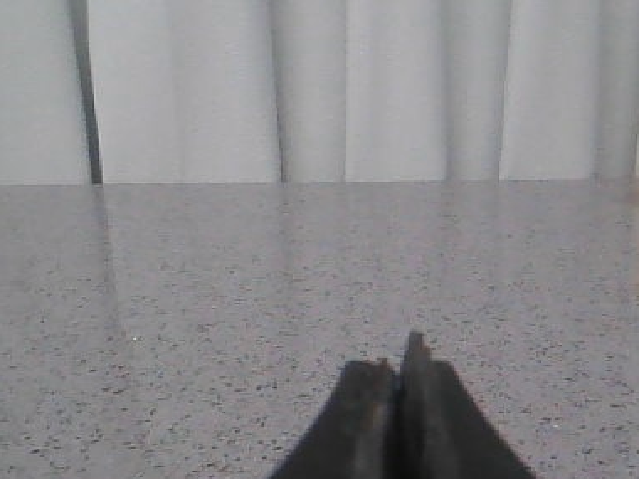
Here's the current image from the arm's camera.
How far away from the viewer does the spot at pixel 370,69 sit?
699 mm.
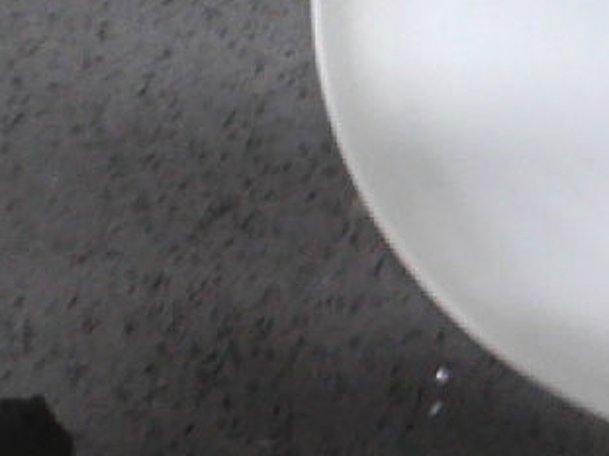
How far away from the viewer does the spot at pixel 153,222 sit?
216 mm.
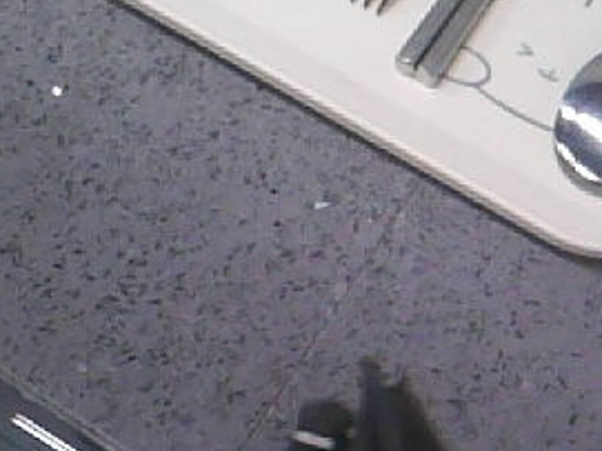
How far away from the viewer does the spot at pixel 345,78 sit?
332 mm.
